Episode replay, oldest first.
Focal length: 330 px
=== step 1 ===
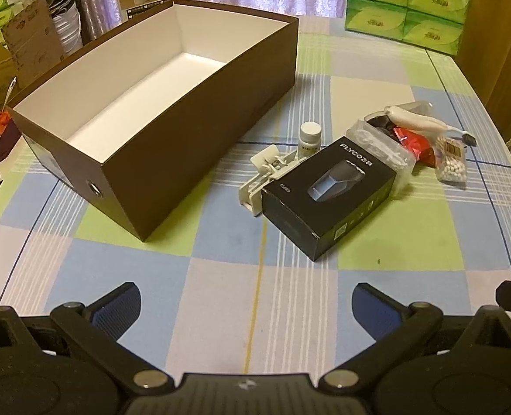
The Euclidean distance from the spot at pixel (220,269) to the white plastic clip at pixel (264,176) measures four inches.
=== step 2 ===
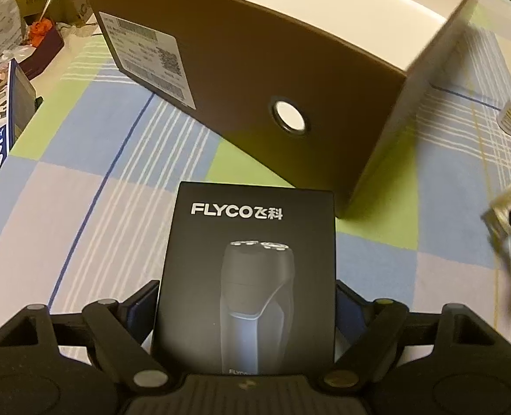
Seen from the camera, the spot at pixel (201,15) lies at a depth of six inches.
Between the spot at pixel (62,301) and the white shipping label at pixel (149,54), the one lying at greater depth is the white shipping label at pixel (149,54).
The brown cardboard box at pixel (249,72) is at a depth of six inches.
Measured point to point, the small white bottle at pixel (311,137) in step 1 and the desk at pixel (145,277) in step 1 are nine inches apart.
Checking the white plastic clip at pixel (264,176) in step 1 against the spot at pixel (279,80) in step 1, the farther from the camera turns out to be the spot at pixel (279,80) in step 1.
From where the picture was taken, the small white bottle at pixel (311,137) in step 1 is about fifteen inches away.
